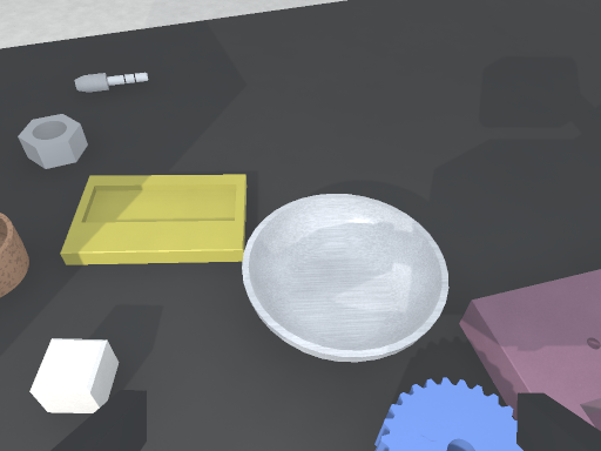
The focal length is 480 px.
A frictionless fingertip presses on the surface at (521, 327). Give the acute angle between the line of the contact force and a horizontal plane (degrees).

90

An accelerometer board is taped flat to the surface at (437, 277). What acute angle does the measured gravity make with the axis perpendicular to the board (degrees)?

71

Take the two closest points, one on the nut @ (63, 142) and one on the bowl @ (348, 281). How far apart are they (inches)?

5.7

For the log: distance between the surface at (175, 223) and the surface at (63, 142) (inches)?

3.9

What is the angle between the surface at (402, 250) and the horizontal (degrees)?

52

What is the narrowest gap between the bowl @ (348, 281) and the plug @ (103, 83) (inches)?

7.6

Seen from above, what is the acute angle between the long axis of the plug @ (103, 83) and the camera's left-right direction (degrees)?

17

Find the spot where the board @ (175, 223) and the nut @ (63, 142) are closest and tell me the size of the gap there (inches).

1.1

